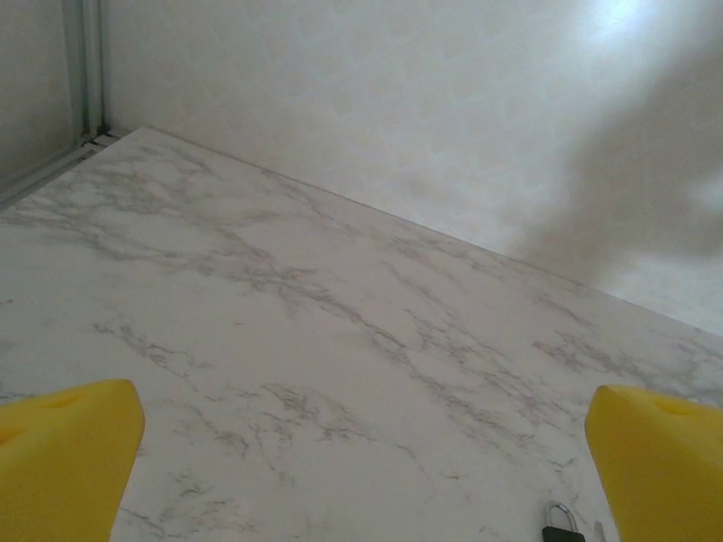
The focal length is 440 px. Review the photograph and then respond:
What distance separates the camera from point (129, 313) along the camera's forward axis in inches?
14.40

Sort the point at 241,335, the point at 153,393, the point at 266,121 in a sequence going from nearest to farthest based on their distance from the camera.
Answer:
the point at 153,393 → the point at 241,335 → the point at 266,121

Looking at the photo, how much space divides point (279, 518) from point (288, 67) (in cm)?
47.2

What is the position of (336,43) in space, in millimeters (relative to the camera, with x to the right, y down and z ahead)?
(-27, -258, 503)

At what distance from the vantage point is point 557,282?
628mm

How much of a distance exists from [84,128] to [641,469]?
0.685 meters

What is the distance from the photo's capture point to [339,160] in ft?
1.934

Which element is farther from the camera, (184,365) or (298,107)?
(298,107)

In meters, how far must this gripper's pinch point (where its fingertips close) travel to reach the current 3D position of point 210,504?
0.237

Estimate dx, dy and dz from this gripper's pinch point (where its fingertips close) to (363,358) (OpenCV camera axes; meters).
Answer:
(0.002, 0.053, 0.313)

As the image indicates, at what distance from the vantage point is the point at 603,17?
1.470ft

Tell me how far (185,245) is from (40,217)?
5.22 inches

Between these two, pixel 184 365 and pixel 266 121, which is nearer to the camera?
pixel 184 365

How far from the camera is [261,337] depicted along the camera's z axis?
0.391 m

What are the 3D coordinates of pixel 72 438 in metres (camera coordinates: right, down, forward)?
(-0.048, 0.029, 0.074)

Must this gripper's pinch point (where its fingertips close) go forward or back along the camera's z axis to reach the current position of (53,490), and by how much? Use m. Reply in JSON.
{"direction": "back", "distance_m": 0.026}

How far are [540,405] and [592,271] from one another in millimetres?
285

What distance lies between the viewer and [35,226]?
0.405 m

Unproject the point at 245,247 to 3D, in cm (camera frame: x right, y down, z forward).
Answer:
(-12.3, -2.3, 47.4)

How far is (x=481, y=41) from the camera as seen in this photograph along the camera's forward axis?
47.8cm

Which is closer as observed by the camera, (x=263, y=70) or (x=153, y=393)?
(x=153, y=393)

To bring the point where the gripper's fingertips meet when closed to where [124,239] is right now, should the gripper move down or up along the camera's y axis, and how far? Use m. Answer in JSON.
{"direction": "up", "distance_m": 0.058}

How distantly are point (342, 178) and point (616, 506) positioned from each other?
0.552 m

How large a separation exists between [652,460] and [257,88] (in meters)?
0.569

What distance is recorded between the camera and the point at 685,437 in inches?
2.68

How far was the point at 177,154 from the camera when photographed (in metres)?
0.572

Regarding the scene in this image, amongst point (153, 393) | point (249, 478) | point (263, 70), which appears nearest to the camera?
point (249, 478)
